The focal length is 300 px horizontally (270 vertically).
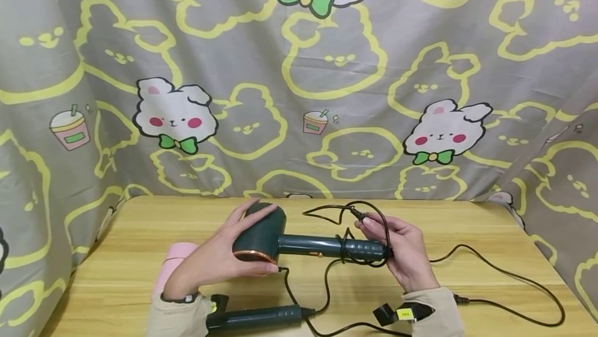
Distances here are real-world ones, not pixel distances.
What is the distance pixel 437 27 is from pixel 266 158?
471 mm

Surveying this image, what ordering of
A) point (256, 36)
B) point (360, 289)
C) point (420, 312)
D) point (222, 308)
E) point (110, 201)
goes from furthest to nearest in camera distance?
point (110, 201) → point (360, 289) → point (256, 36) → point (222, 308) → point (420, 312)

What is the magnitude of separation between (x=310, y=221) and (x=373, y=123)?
297 millimetres

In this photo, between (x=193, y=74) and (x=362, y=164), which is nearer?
(x=193, y=74)

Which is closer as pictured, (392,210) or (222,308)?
(222,308)

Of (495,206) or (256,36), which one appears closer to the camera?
(256,36)

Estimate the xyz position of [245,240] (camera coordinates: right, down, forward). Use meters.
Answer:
(-0.081, 0.122, 0.471)

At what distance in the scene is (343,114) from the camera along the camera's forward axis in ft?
2.08

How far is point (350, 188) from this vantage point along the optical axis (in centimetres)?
79.2

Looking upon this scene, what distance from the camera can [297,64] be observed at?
56.3 centimetres

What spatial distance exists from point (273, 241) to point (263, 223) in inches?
1.54

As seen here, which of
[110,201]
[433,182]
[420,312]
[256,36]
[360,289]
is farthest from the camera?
[433,182]

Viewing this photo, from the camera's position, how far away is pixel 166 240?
69.7 centimetres

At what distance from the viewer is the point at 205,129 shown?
674 millimetres

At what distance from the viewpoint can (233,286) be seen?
1.958ft

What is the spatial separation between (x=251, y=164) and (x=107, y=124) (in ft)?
1.05

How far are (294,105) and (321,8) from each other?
20.9cm

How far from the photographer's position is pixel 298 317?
539 millimetres

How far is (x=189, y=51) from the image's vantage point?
0.55 metres

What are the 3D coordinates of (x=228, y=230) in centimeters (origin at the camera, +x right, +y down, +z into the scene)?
(-10.5, 10.2, 46.1)

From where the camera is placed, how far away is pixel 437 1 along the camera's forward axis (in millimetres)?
502

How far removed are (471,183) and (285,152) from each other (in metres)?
0.50

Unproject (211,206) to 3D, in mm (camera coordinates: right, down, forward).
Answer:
(-225, 109, 793)
